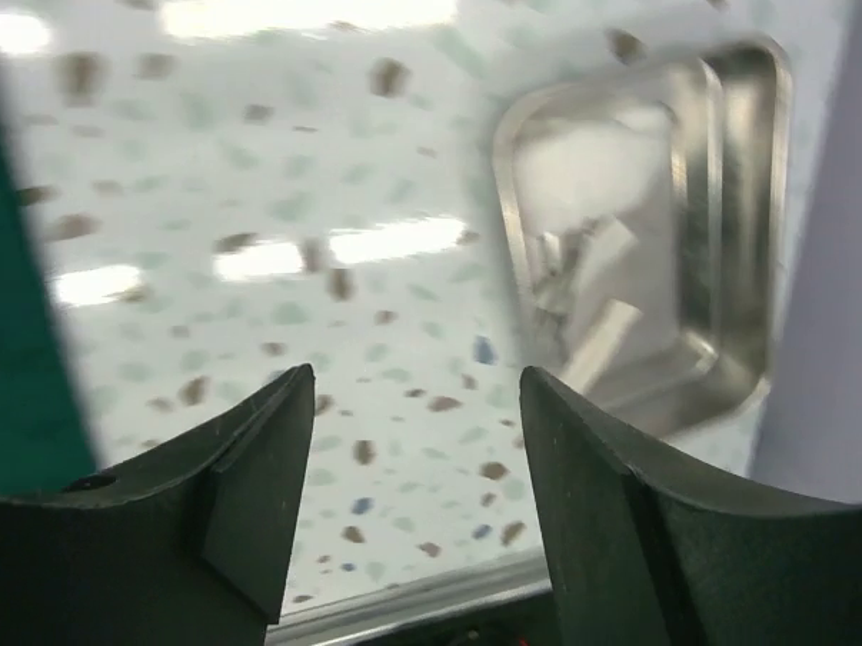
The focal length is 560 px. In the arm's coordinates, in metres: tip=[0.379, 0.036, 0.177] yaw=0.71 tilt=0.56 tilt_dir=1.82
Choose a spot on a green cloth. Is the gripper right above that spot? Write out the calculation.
Green cloth: at (17, 428)
Going straight down, the gripper lands at: (333, 230)
Error right in the image ≈ -0.178 m
Error up in the image ≈ -0.099 m
Image right, in the arm's axes = (cos(yaw), sin(yaw)) = (cos(0.71), sin(0.71)) = (0.758, 0.652)
Image up, in the arm's axes = (-sin(yaw), cos(yaw)) = (-0.652, 0.758)
Move = error right · image right + error up · image up = -0.178 · (0.758, 0.652) + (-0.099) · (-0.652, 0.758) = (-0.070, -0.191) m
Goal = tip + move = (0.379, 0.036) + (-0.070, -0.191) = (0.309, -0.155) m
Distance to move = √((-0.070)² + (-0.191)²) = 0.203 m
Lined up (within 0.02 m)? 0.203 ≥ 0.02, so no
